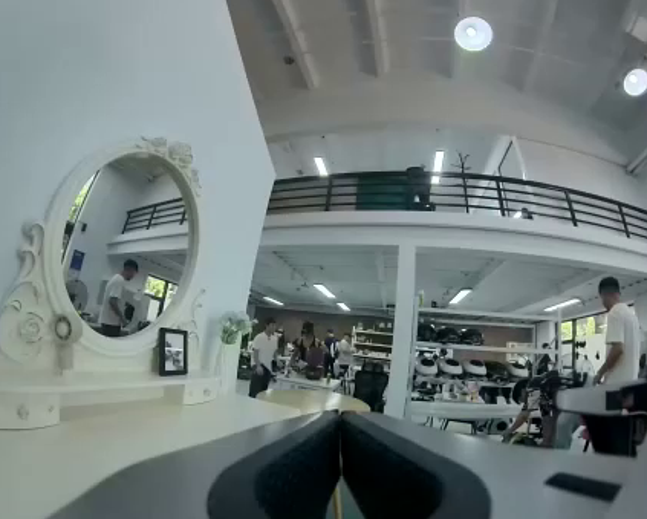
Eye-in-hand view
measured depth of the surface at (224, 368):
0.83 meters
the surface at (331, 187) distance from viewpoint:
3.92 meters
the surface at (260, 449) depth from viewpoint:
0.06 meters
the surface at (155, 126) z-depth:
0.63 meters
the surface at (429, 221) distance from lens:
3.03 meters
